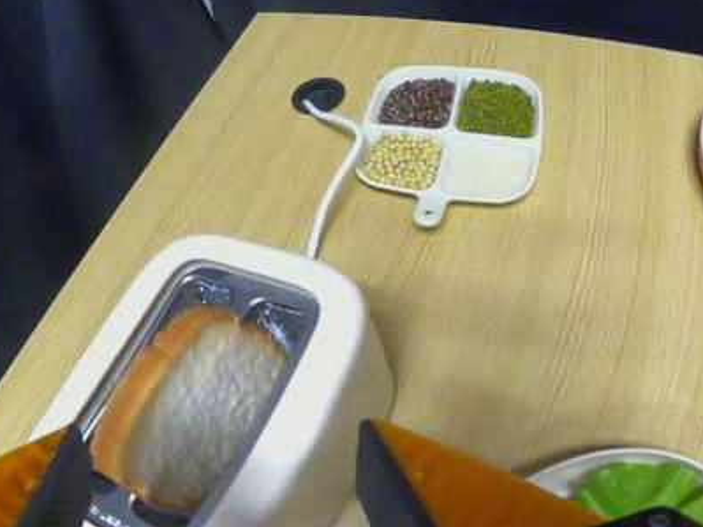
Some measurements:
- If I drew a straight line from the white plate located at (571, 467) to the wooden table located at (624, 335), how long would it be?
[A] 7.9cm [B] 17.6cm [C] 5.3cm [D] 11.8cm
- D
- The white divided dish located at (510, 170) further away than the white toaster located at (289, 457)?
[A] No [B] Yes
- B
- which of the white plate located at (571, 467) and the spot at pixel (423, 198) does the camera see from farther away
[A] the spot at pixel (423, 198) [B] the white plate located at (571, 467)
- A
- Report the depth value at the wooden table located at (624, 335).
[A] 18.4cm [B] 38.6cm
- B
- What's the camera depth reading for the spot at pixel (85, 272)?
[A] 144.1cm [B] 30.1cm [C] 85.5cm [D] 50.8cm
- D
